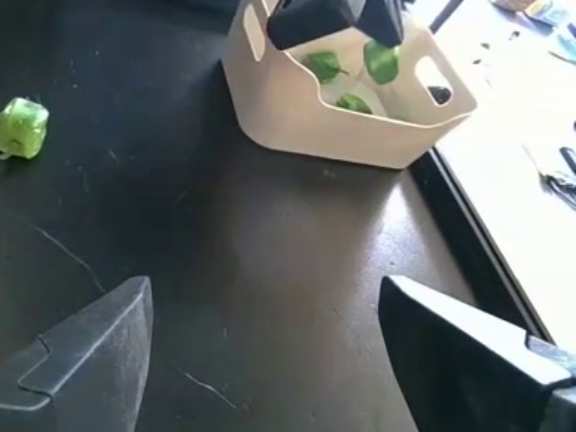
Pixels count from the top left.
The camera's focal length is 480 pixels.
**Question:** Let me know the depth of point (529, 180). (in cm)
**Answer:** 257.4 cm

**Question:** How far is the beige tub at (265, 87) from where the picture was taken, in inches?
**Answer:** 13.5 in

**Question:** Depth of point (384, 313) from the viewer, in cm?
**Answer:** 10.6 cm

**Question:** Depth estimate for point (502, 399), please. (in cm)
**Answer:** 7.1 cm

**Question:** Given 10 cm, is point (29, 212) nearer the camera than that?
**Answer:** no

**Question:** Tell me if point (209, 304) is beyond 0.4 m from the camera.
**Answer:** no

